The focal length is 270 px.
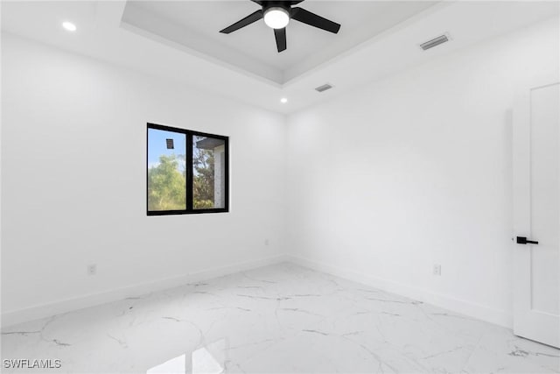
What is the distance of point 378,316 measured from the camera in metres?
2.67

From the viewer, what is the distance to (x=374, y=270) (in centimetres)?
352

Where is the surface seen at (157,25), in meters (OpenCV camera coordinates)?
(-1.24, -1.63, 2.73)

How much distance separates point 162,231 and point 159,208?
315mm

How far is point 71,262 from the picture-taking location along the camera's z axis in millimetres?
2793

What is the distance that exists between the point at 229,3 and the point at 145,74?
1441mm

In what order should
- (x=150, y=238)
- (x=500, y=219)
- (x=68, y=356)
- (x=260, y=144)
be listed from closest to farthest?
(x=68, y=356) < (x=500, y=219) < (x=150, y=238) < (x=260, y=144)

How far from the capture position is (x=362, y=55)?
2896 mm

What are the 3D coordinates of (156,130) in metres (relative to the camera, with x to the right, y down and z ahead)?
(-1.62, -0.73, 3.54)

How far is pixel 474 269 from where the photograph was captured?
8.78 feet

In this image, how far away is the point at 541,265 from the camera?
2.23 meters

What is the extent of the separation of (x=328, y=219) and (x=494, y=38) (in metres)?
2.78

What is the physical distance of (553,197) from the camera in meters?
2.19

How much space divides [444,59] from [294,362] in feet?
10.7

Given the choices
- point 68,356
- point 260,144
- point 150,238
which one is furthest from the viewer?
point 260,144

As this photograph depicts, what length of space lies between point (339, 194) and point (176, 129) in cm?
247

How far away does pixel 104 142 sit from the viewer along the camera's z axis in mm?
3010

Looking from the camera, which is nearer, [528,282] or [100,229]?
[528,282]

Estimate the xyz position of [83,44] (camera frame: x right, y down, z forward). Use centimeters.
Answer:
(-196, -142, 269)

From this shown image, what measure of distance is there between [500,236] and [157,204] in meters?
3.79

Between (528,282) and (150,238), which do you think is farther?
(150,238)

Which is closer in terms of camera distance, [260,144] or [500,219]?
[500,219]

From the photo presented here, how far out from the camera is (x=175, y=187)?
3.68m
